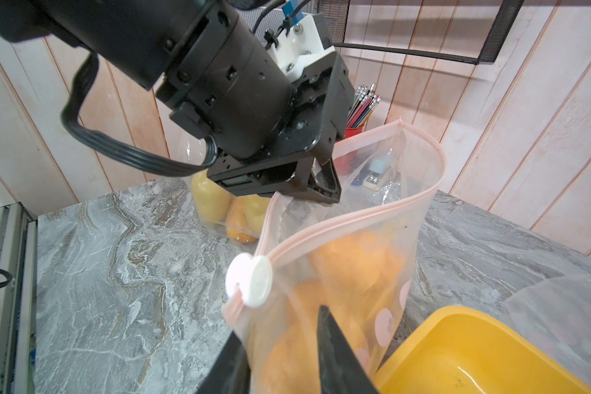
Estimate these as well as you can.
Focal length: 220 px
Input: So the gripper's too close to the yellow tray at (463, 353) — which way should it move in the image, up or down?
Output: up
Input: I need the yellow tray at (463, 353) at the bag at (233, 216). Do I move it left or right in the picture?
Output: left
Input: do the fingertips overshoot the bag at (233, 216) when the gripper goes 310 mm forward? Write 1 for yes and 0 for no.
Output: 1
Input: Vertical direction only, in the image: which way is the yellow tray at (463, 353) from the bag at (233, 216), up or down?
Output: down
